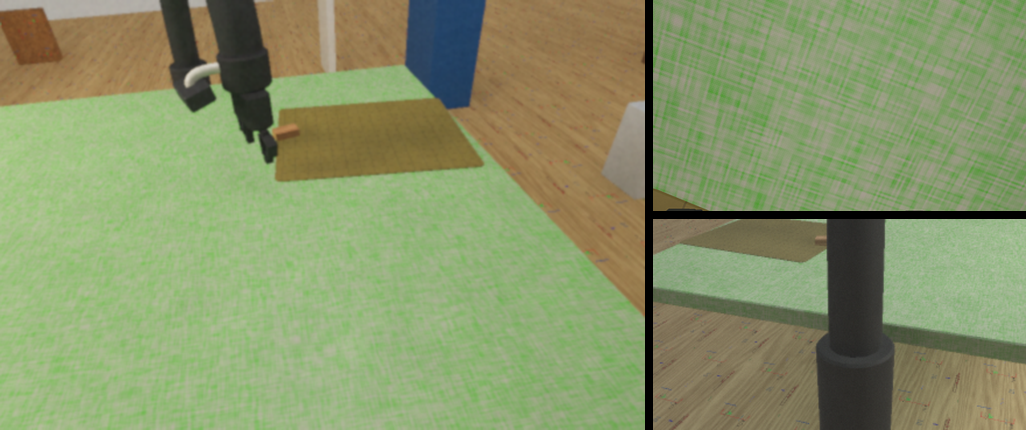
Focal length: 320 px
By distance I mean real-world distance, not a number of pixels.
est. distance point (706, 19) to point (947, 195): 4 inches.
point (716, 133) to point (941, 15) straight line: 4 inches.
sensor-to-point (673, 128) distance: 5 inches.
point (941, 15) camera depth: 4 inches.
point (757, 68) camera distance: 4 inches.
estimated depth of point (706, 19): 4 inches.
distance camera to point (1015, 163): 5 inches.
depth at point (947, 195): 5 inches.
